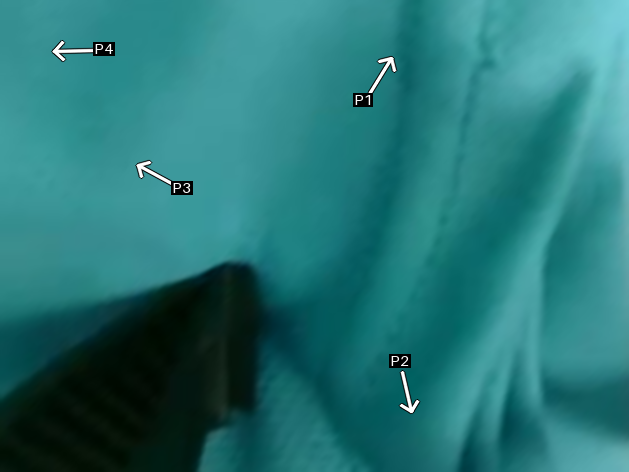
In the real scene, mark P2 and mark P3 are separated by 2 in, point to point.
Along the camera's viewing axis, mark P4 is 4 in out.
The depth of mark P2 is 5 in.
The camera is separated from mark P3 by 5 in.
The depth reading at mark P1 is 4 in.
